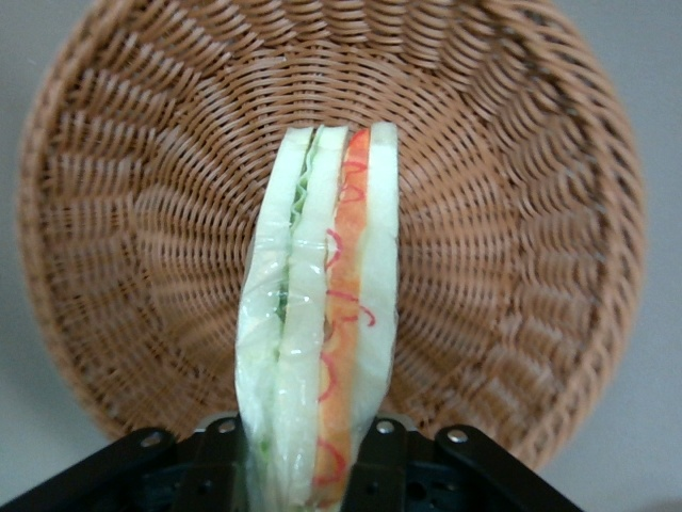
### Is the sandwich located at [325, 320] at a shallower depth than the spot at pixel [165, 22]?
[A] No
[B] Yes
B

